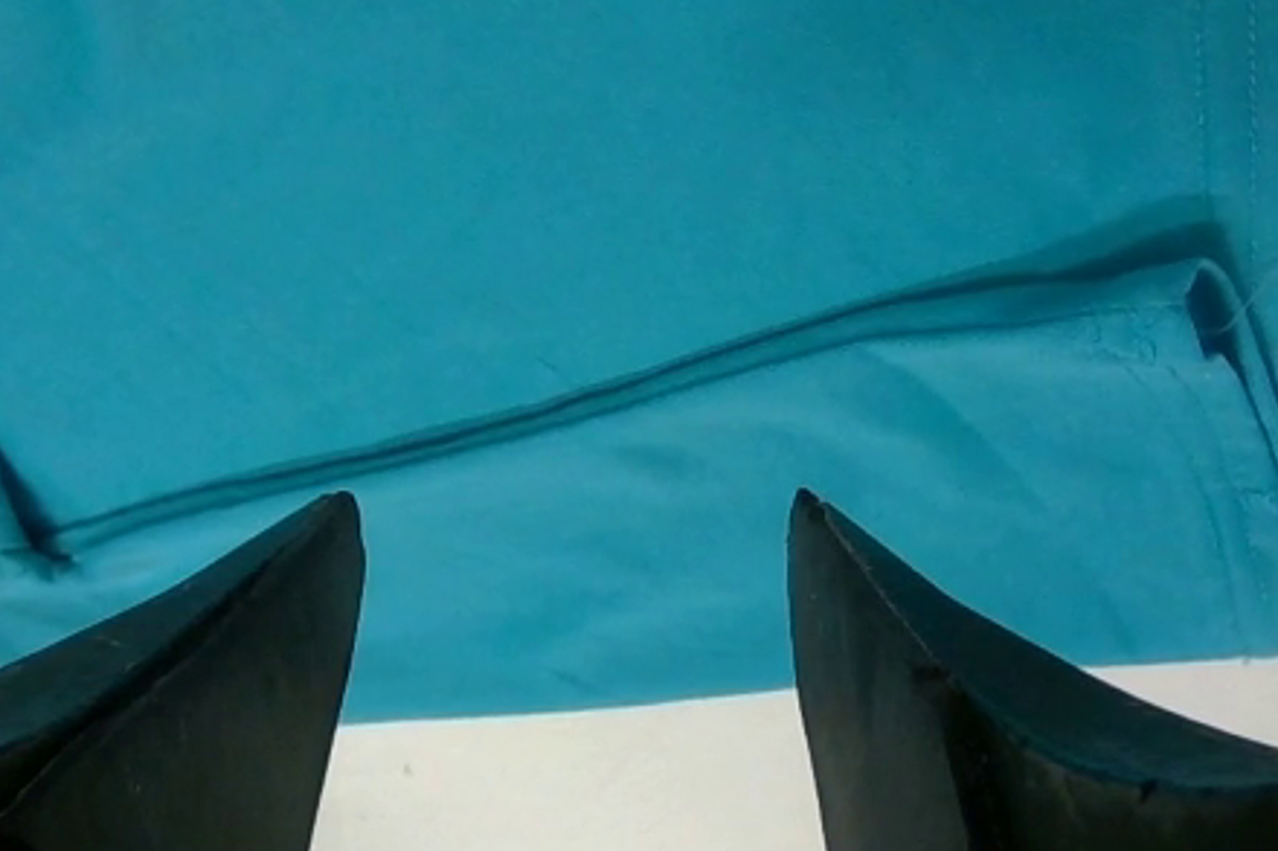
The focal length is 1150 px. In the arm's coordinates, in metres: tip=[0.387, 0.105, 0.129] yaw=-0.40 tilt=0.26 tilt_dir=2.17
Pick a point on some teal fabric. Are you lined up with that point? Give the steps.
Teal fabric: at (570, 126)
Spot straight below the gripper: (714, 104)
Error right in the image ≈ -0.030 m
Error up in the image ≈ -0.008 m
Image right, in the arm's axes = (cos(yaw), sin(yaw)) = (cos(-0.40), sin(-0.40)) = (0.921, -0.389)
Image up, in the arm's axes = (-sin(yaw), cos(yaw)) = (0.389, 0.921)
Move = error right * image right + error up * image up = -0.030 * (0.921, -0.389) + (-0.008) * (0.389, 0.921) = (-0.031, 0.004) m
Target = tip + move = (0.387, 0.105) + (-0.031, 0.004) = (0.356, 0.109) m
Length of the move = sqrt((-0.031)^2 + 0.004^2) = 0.031 m
Lined up (within 0.02 m)? 0.031 >= 0.02, so no
